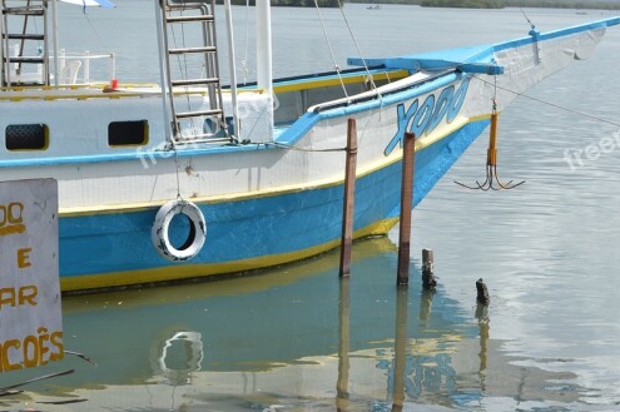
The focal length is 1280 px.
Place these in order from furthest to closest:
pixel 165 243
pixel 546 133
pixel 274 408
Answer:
pixel 546 133 > pixel 165 243 > pixel 274 408

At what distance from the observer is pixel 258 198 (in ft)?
49.7

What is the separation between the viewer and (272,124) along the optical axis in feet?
51.0

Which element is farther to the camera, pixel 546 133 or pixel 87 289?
pixel 546 133

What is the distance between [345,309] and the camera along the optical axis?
15.2 m

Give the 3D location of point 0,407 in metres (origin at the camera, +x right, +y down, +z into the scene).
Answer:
(-2.66, 1.74, 10.91)

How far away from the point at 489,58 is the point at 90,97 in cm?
654

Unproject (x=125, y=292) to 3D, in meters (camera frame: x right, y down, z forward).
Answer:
(-2.15, 1.01, 14.87)

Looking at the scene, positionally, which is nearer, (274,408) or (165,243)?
(274,408)

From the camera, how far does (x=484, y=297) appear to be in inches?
617

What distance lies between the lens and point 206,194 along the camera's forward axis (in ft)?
48.1

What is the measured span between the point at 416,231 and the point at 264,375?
8.51 m

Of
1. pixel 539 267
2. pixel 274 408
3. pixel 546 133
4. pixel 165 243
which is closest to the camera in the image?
pixel 274 408

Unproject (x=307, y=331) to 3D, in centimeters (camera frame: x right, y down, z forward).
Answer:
(-3, 139, 1426)

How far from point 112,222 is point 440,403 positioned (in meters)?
4.49

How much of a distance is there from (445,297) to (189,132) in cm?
389

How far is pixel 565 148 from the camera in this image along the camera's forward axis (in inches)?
1301

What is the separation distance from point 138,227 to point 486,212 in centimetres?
987

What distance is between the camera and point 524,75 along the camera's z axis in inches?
756

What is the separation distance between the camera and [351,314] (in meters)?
15.0

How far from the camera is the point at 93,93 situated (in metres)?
15.1

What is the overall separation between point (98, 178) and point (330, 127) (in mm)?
3206
